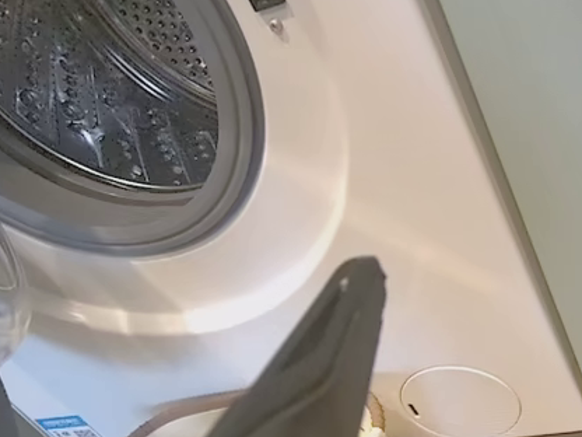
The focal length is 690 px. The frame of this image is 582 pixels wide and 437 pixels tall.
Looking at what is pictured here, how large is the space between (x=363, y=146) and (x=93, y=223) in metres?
0.27

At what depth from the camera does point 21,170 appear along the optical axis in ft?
2.20

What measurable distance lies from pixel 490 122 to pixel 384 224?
121 millimetres

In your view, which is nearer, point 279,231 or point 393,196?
point 393,196

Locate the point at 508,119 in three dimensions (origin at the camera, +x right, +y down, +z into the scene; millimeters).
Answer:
(133, -62, 418)

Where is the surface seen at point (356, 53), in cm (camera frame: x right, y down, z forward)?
(3.8, -10.1, 43.0)

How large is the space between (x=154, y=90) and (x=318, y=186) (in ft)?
0.56

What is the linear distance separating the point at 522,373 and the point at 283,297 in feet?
0.69

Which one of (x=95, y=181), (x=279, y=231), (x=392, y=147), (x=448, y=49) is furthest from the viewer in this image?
(x=95, y=181)

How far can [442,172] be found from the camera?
1.519ft

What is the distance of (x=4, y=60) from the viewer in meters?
0.66

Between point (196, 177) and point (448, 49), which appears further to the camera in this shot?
point (196, 177)

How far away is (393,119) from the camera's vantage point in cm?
45.0

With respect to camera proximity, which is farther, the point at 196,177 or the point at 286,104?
the point at 196,177

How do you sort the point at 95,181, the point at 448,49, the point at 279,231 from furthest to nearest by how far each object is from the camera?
the point at 95,181 → the point at 279,231 → the point at 448,49

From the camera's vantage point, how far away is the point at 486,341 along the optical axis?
0.55 metres

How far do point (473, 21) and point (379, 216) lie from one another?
0.555 feet

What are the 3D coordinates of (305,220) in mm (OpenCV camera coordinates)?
(12, 2, 555)

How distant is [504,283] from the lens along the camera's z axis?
50.7cm

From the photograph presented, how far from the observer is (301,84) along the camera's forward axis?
0.48 meters

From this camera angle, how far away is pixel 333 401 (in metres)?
0.09

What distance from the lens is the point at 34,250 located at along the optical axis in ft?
2.25

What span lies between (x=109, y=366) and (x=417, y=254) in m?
0.35
